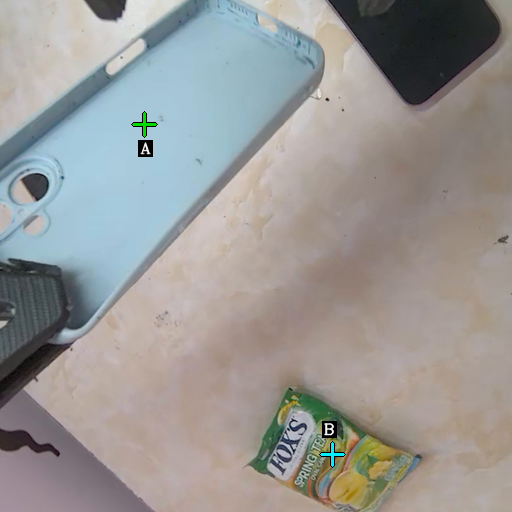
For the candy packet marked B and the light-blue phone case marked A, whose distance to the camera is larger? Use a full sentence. Of the two, the candy packet marked B and the light-blue phone case marked A, the farther is the candy packet.
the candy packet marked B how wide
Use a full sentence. The width across the candy packet marked B works out to 14.1 cm.
